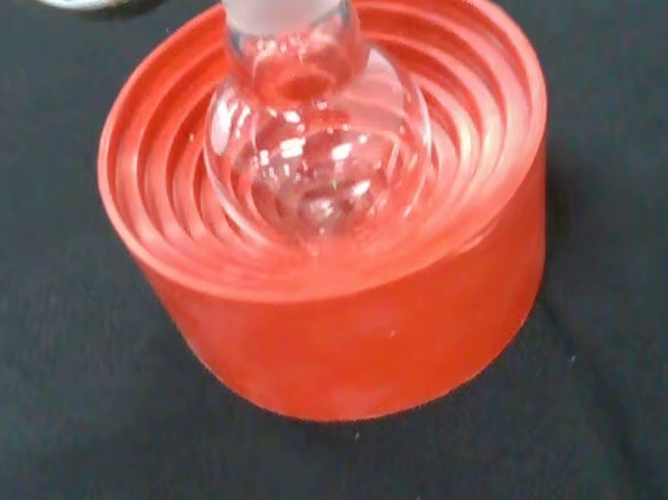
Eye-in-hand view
camera-to-surface at (x=218, y=320) distance (inches) ... 7.3
the surface at (x=223, y=411) depth from viewpoint (inches) ... 8.6
range to the surface at (x=447, y=193) (inches) ... 7.8
camera-to-surface at (x=506, y=109) distance (inches) ... 7.8
Euclidean the surface at (x=223, y=411)–the surface at (x=650, y=443) (inches) ... 3.6
distance camera to the surface at (x=654, y=165) (inches) ... 9.4
the surface at (x=117, y=162) observed depth (inches) ... 8.1
